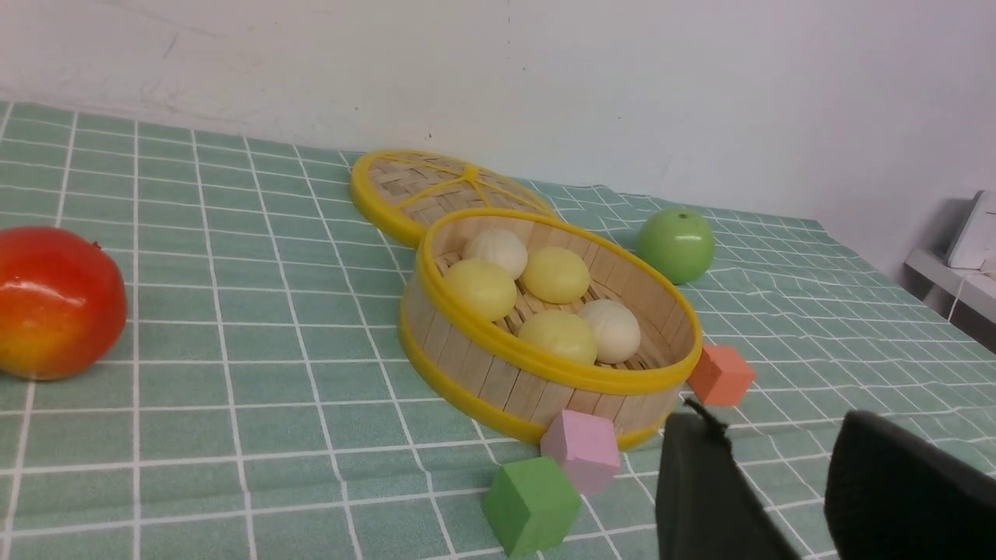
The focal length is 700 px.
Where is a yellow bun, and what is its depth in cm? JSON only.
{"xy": [478, 281], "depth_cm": 49.1}
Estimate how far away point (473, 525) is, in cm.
38.0
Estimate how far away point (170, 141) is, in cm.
64.8
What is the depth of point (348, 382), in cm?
44.5
